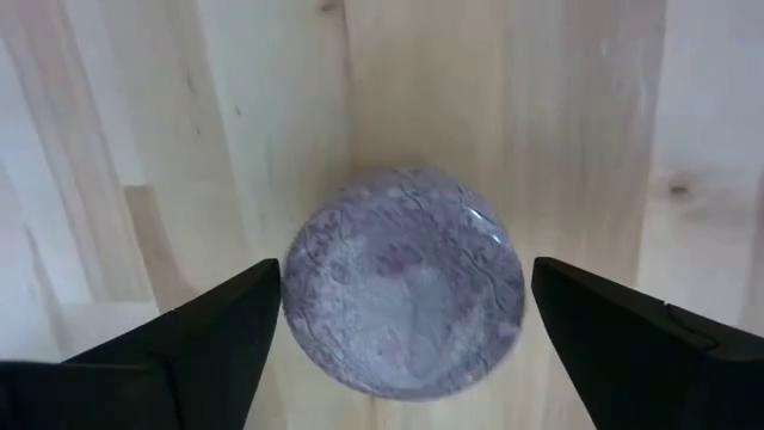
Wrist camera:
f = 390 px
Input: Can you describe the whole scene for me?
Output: The camera looks down at a light wooden surface with visible grain and a few knots. A round, shiny, purple-grey object with a raised pattern around its edge sits near the middle. Two dark gripper fingers reach in from the lower left and lower right, one on each side of it.
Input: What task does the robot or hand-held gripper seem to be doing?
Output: It seems to be picking up or setting down a round, patterned object on a wooden surface.
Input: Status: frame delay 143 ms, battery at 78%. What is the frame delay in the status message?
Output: 143 ms
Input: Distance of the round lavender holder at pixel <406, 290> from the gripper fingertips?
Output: 0.013 metres
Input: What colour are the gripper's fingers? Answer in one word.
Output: Black
